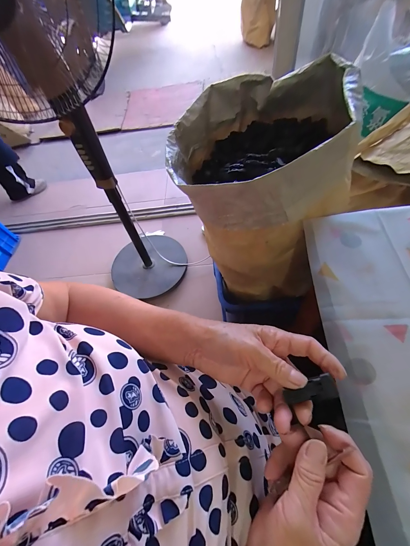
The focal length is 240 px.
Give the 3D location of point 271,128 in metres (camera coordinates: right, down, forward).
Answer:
(0.147, -0.319, 0.522)

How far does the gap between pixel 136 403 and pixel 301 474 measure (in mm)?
145

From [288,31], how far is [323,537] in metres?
1.131

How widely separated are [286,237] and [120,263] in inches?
35.38

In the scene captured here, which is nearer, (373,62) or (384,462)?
(384,462)

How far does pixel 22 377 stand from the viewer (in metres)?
0.158

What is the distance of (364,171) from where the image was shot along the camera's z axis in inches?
22.09

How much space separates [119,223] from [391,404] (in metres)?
1.317

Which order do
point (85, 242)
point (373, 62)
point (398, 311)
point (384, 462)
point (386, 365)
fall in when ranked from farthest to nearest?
1. point (85, 242)
2. point (373, 62)
3. point (398, 311)
4. point (386, 365)
5. point (384, 462)

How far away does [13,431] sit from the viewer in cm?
13.2

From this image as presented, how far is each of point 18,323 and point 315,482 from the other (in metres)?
0.260

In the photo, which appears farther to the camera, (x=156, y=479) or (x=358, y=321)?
(x=358, y=321)

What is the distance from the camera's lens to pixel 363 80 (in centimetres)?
70.5

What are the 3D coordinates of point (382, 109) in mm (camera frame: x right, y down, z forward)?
(516, -475, 686)

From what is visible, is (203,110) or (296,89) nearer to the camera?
(296,89)

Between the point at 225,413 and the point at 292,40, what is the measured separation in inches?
42.34

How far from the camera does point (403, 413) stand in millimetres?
261

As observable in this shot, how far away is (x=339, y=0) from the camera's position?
3.670 ft

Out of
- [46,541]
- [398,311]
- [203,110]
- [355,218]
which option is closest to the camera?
[46,541]

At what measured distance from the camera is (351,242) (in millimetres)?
385

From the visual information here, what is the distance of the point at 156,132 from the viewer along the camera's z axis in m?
1.709

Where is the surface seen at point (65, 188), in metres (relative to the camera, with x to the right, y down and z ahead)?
(-0.866, -0.525, 1.469)

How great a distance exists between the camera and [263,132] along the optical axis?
21.19 inches
